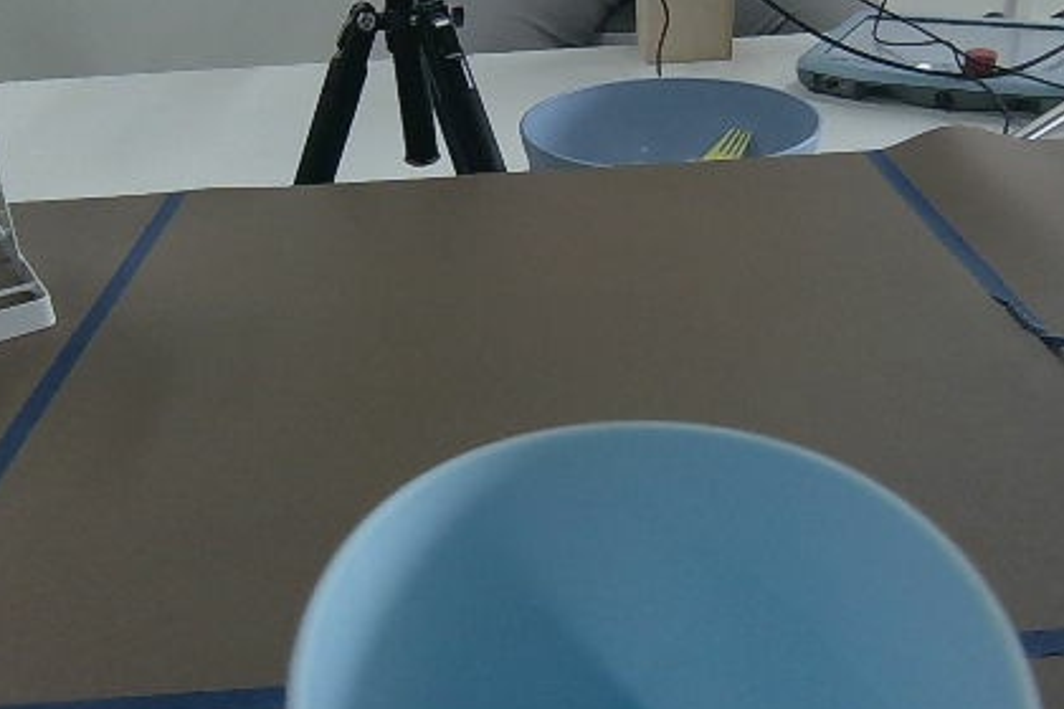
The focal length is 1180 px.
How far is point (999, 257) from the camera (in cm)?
54.4
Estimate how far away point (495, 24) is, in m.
1.447
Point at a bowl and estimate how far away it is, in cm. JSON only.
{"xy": [654, 120], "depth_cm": 84.6}
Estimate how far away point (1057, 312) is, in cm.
49.4
